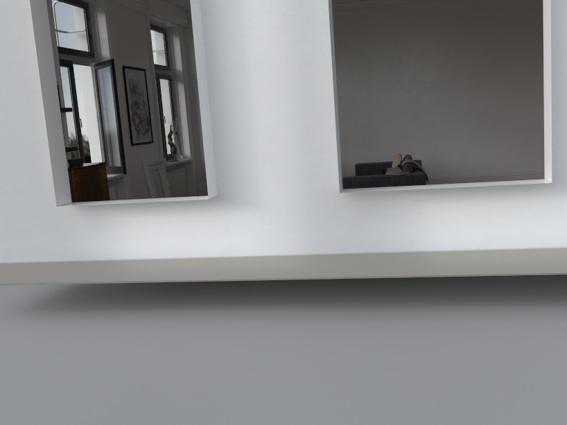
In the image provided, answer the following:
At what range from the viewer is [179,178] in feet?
42.0

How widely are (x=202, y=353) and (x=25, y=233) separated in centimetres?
269

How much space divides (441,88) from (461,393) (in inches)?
352

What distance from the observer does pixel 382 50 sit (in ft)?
40.4

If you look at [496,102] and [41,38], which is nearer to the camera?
[41,38]

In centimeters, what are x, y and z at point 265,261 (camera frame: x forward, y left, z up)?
(627, 18, -50)

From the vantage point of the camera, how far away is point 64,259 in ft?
22.0

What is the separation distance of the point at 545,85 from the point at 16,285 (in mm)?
7027

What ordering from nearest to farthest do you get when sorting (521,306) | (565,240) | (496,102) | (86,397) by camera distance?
(86,397) → (565,240) → (521,306) → (496,102)

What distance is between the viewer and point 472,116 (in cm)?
1219

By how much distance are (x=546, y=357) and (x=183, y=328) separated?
3338mm

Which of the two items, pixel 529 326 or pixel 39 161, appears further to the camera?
pixel 39 161

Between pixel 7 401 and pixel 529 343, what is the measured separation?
13.8ft

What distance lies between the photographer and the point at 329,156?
5970 mm

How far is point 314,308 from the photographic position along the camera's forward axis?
6479 millimetres

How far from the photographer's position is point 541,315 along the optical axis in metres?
5.79

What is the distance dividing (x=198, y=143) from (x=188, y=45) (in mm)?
2089

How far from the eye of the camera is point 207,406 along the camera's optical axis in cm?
441

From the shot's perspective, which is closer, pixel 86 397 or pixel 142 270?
pixel 86 397

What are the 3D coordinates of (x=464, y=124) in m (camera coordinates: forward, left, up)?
(12.25, -3.60, 1.75)

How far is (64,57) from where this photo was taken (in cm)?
895

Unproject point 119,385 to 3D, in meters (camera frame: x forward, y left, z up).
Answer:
(4.90, 1.31, -1.38)

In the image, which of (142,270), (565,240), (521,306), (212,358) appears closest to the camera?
(212,358)
